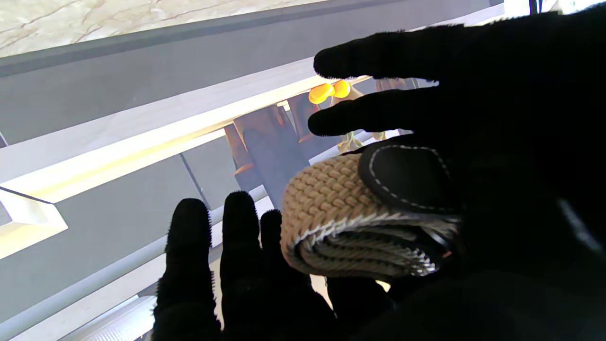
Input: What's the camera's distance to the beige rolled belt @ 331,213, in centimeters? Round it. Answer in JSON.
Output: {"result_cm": 9}
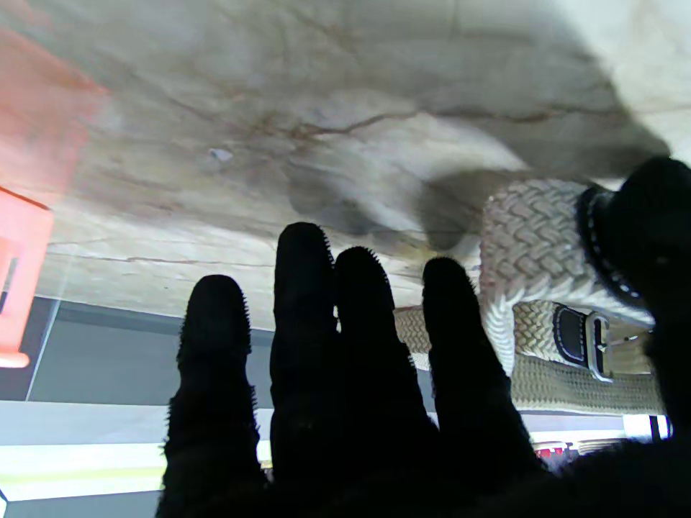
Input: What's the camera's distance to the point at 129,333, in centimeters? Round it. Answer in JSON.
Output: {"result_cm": 40}
